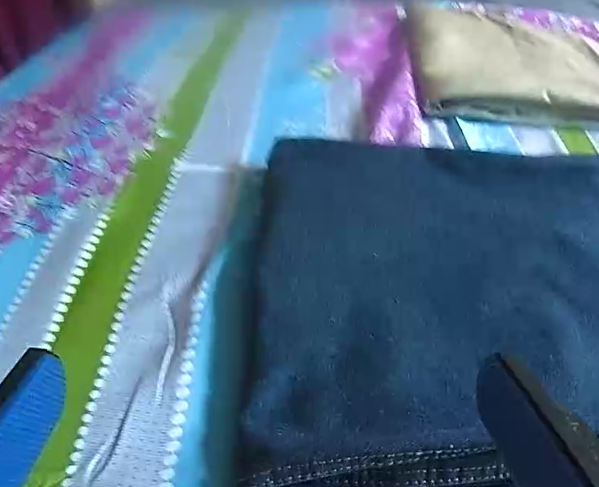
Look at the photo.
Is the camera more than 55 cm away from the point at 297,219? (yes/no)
No

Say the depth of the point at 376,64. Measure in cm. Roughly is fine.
Approximately 55 cm

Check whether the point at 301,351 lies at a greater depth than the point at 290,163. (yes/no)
No

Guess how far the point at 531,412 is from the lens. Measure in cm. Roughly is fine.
Approximately 8 cm

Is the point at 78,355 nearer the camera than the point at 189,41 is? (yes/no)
Yes

